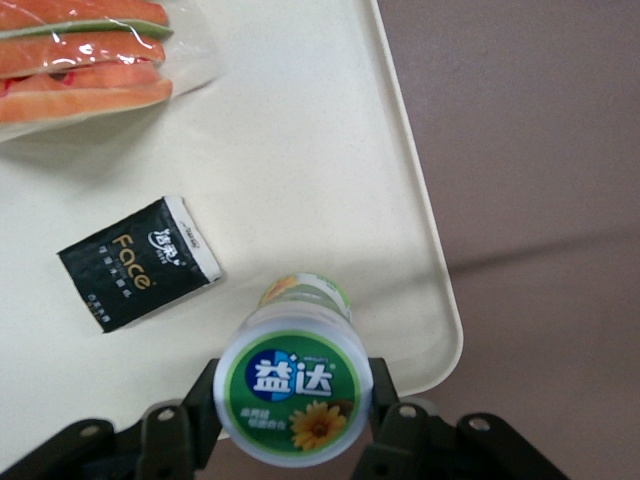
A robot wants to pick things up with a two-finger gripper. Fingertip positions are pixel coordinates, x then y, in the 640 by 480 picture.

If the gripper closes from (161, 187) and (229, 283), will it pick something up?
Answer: Yes

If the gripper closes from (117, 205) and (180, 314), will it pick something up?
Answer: Yes

